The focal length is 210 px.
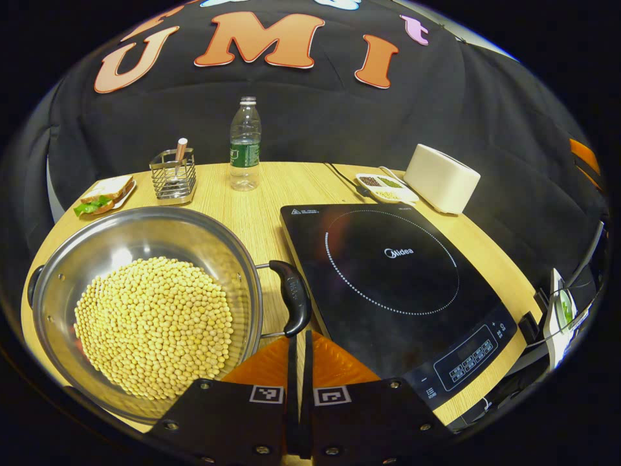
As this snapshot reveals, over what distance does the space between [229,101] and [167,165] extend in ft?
1.22

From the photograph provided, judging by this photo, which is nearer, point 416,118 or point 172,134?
point 172,134

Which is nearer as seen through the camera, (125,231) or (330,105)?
(125,231)

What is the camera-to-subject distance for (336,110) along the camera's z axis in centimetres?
57.7

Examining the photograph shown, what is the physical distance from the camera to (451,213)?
465 mm

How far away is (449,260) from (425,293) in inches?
3.83

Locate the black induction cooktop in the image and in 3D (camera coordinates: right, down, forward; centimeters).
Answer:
[395, 284], at (9.1, 6.1, 20.1)

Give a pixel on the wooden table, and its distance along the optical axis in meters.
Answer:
(265, 200), 0.394 meters

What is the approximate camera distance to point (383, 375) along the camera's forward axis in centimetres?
12.0

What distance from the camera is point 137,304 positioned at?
0.512 feet

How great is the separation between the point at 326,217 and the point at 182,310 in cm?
22.3

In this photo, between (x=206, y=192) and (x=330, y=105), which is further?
(x=330, y=105)

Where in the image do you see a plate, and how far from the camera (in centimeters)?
[124, 197], 30.7 centimeters

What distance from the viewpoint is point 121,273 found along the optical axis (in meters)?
0.17

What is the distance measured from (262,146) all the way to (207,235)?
1.708ft

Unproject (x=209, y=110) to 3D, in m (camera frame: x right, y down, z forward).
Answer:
(-0.299, -0.426, 0.470)

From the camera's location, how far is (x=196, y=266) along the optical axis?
21.8cm

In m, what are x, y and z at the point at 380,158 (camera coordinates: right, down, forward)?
(0.286, -0.338, 0.752)

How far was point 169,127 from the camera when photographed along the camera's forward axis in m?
0.46

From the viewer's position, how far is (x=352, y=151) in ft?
2.32
